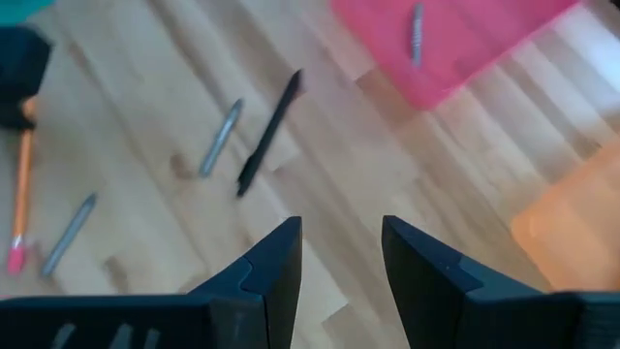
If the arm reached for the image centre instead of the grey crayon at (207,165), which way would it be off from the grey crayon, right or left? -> right
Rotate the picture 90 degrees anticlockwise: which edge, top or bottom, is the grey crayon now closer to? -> bottom
